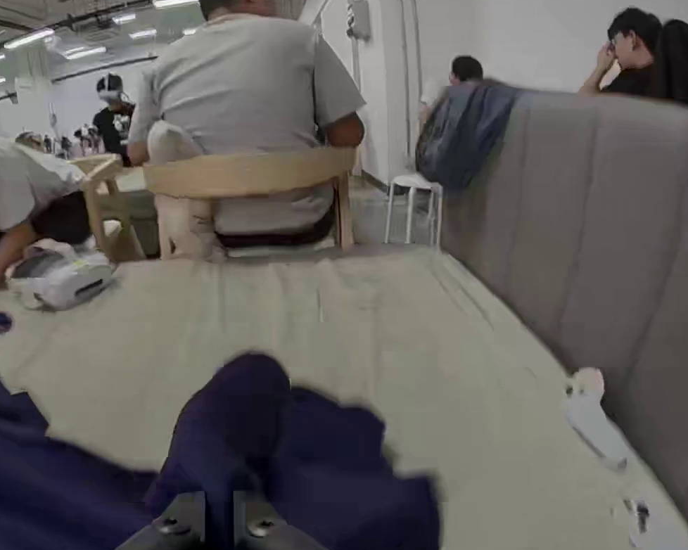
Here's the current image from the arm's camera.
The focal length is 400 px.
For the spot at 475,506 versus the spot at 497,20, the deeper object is the spot at 497,20.
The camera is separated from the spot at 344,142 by 1.02 m.
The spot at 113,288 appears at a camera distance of 0.75 m.
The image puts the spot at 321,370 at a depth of 0.52 m.
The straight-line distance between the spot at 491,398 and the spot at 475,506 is 0.17 m.
